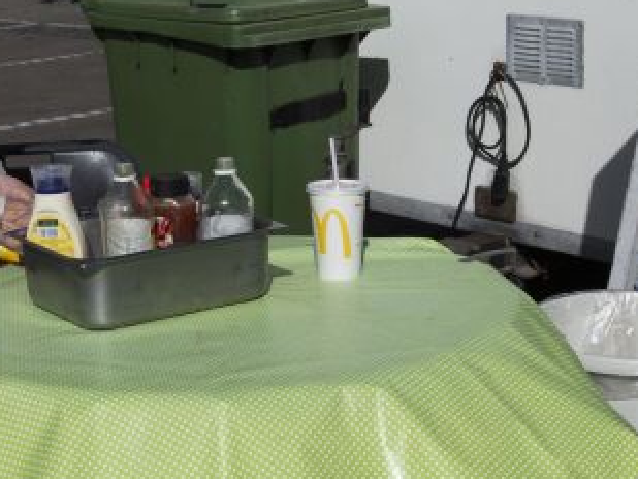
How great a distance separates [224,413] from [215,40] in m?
3.34

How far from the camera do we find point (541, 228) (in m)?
5.53

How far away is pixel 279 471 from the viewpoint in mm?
2509

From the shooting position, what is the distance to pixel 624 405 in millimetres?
3591

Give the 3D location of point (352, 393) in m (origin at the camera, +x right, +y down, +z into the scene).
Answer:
(0.05, 0.23, 2.58)

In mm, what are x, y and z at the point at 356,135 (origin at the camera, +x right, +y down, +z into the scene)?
(133, -375, 6061)

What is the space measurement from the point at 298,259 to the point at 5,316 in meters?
0.68

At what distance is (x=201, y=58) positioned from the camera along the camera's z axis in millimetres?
5879

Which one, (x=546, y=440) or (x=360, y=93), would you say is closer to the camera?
(x=546, y=440)

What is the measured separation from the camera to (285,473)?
251 centimetres

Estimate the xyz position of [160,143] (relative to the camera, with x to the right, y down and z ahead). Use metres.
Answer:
(-0.58, -0.35, 6.11)

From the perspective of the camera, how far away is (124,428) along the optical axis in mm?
2522

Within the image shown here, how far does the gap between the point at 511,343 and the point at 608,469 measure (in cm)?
26

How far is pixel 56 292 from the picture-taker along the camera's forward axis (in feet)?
9.77

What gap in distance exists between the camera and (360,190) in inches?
128

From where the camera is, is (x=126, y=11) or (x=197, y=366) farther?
(x=126, y=11)

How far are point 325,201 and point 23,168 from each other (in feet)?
3.50

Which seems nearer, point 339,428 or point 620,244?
point 339,428

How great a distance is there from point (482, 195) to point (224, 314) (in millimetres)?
2772

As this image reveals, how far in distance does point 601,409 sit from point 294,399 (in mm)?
611

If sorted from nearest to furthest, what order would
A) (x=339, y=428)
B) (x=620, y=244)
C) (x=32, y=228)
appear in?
(x=339, y=428)
(x=32, y=228)
(x=620, y=244)

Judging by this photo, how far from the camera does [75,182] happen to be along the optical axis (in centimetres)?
381

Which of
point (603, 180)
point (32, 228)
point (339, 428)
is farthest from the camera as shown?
point (603, 180)
